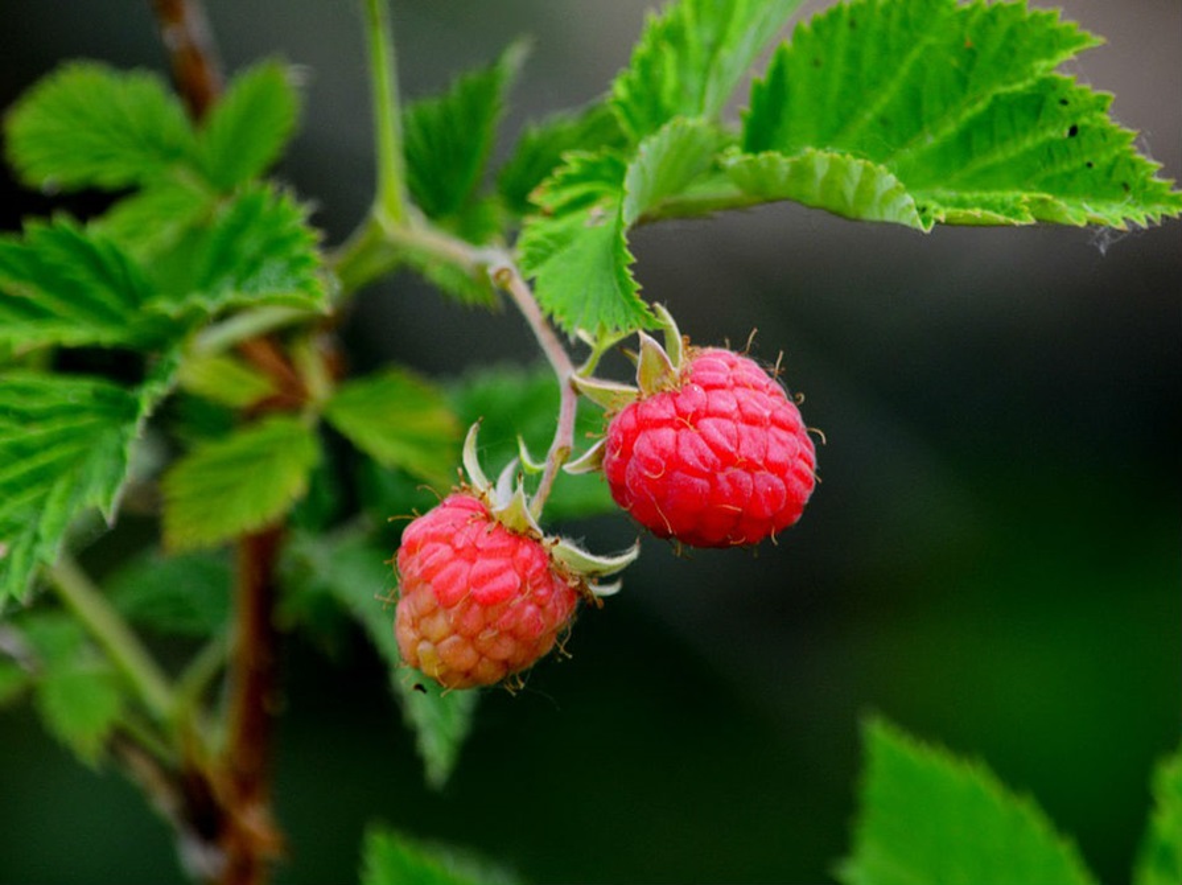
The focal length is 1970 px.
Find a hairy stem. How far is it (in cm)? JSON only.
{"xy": [560, 370], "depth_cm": 15.7}
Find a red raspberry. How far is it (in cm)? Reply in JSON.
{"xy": [712, 456], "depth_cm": 15.1}
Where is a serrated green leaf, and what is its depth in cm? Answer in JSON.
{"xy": [375, 614], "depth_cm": 19.6}
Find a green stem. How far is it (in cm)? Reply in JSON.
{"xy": [114, 637], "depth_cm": 22.0}
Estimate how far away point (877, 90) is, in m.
0.159
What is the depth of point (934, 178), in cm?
15.7
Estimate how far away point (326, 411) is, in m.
0.193
